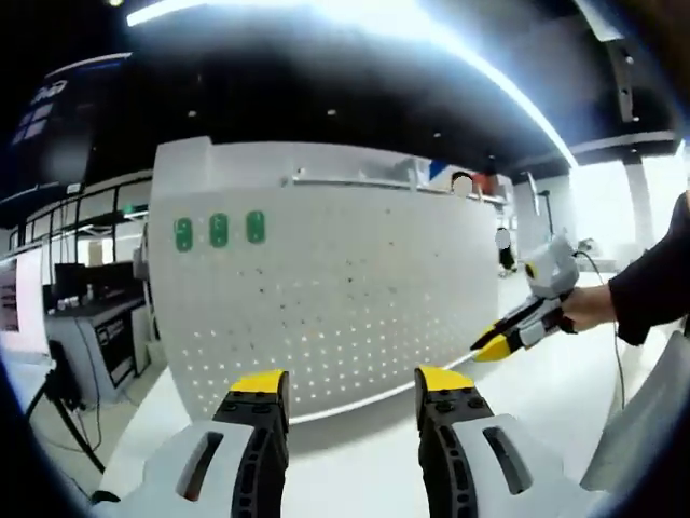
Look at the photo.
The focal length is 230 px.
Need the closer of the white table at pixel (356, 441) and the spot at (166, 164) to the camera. The white table at pixel (356, 441) is closest.
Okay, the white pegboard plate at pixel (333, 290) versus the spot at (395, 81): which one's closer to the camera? It's the white pegboard plate at pixel (333, 290).
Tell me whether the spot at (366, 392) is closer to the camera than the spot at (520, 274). yes
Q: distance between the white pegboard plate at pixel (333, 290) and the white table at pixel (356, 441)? Somewhere around 234 mm.
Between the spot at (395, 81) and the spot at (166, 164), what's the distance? The distance is about 2753 mm.
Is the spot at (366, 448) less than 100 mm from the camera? no
